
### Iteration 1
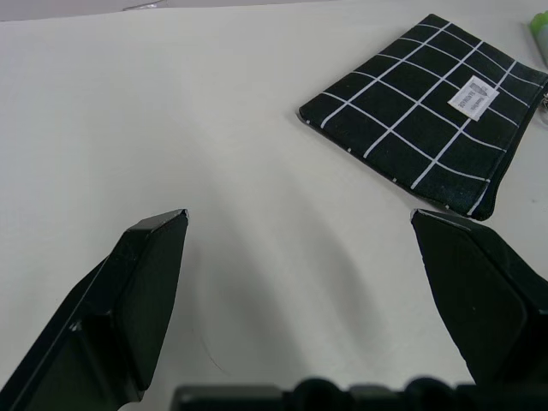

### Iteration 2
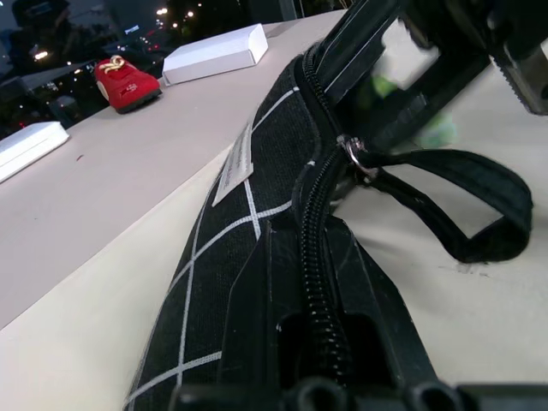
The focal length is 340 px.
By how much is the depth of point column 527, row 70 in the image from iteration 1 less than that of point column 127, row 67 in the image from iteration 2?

21.9 cm

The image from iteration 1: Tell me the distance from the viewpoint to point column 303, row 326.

Approximately 14.6 cm

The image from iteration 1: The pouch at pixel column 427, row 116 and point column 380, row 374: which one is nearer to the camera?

Point column 380, row 374

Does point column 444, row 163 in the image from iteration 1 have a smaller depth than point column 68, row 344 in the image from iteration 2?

No

